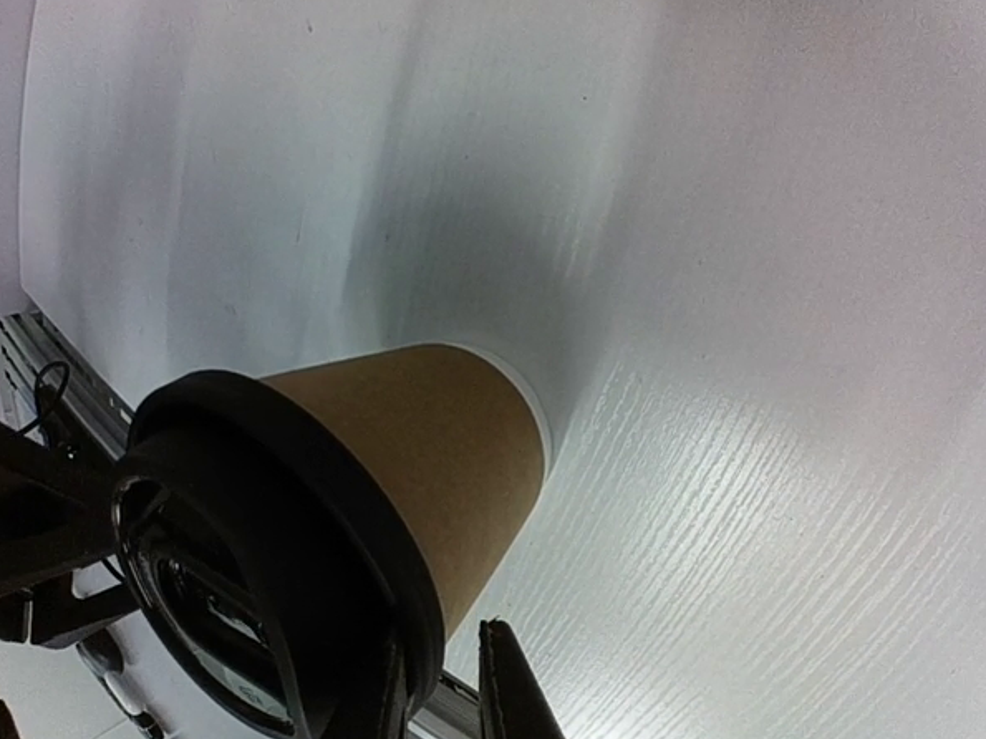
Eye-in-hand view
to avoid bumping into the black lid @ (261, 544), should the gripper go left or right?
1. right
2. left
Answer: 1
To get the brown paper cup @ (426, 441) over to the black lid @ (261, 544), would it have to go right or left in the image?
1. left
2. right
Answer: 1
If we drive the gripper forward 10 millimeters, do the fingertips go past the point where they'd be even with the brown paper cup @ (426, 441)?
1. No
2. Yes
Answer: 1
